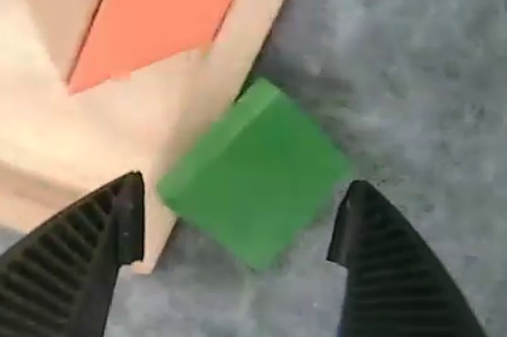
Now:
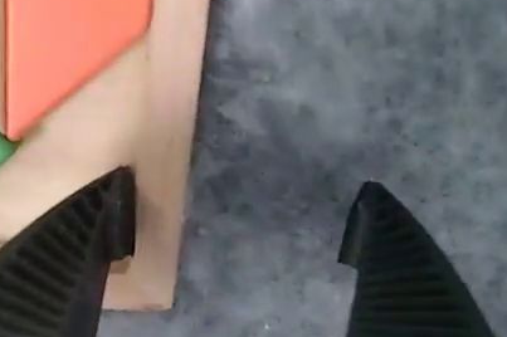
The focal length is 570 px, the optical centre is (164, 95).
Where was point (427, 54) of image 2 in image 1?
[475, 90]
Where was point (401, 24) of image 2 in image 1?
[459, 63]
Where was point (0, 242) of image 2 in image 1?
hidden
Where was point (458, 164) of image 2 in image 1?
[488, 181]
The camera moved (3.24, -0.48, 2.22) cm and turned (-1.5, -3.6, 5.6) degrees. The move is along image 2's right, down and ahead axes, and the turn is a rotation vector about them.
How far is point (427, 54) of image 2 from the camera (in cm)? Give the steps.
Same point in image 1: (475, 90)
Lens distortion: small
With the camera's turn undone = (475, 90) rotated by (1.5, 3.6, -5.6) degrees = (521, 41)
Disparity in x = 521 - 427 = 94 px
Pixels from centre = 521 - 164 = 357 px
Depth = (focal length * move right - pixels from centre * move ahead) / disparity = (570 * 3.24 - 357 * 2.22) / 94 = (1846.8 - 792.54) / 94 = 1054.26 / 94 = 11.2 cm
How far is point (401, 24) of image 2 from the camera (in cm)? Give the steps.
Same point in image 1: (459, 63)
Lens distortion: small
With the camera's turn undone = (459, 63) rotated by (1.5, 3.6, -5.6) degrees = (501, 15)
Disparity in x = 501 - 401 = 100 px
Pixels from centre = 501 - 164 = 337 px
Depth = (focal length * move right - pixels from centre * move ahead) / disparity = (570 * 3.24 - 337 * 2.22) / 100 = (1846.8 - 748.14) / 100 = 1098.66 / 100 = 11.0 cm
